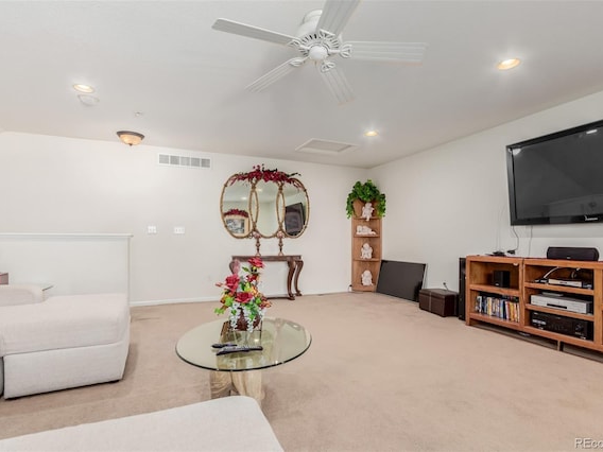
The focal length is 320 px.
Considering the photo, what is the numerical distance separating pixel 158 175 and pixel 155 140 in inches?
22.5

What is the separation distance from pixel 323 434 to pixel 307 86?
267 centimetres

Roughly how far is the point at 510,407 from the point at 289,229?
13.9 ft

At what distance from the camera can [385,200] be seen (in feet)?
19.6

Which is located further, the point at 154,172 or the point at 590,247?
the point at 154,172

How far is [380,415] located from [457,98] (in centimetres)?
291

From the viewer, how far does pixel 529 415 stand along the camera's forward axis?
1849mm

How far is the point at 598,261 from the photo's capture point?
2803mm

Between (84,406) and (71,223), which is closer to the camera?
(84,406)

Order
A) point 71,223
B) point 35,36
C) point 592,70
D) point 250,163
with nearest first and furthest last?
point 35,36 → point 592,70 → point 71,223 → point 250,163

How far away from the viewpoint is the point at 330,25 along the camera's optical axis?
5.30ft

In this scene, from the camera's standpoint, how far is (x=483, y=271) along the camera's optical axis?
3.88 m

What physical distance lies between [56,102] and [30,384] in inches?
107

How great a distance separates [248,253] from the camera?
5507 mm

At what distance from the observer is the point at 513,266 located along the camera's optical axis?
3.76m

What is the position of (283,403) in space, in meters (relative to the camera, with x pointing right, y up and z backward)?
(-0.10, -1.07, -1.95)

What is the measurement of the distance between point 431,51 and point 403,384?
7.89ft

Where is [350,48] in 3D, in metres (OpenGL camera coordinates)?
(0.28, 1.00, -1.81)

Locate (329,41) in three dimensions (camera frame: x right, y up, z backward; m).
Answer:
(0.16, 1.01, -1.76)

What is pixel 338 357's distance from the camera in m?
2.74

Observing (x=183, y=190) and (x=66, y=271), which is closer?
(x=66, y=271)

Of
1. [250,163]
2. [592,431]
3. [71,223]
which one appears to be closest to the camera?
[592,431]

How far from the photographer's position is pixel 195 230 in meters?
5.18
